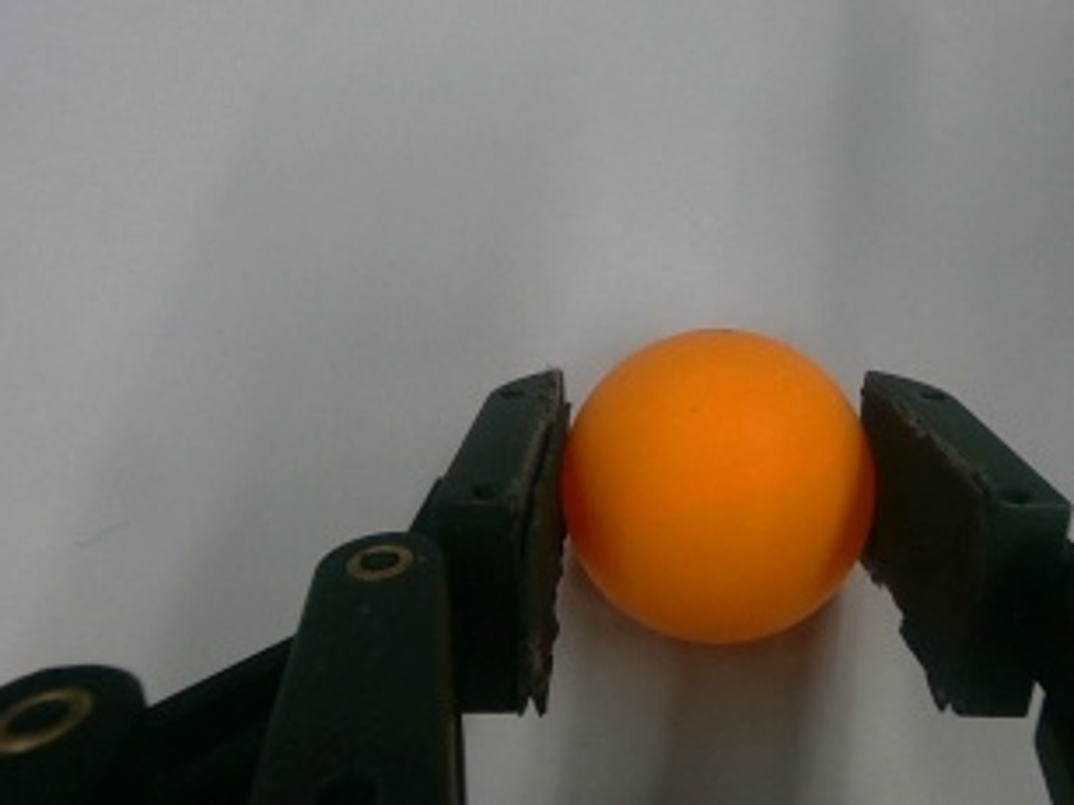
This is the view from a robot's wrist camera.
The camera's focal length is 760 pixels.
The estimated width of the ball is three centimetres.
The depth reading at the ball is seven centimetres.
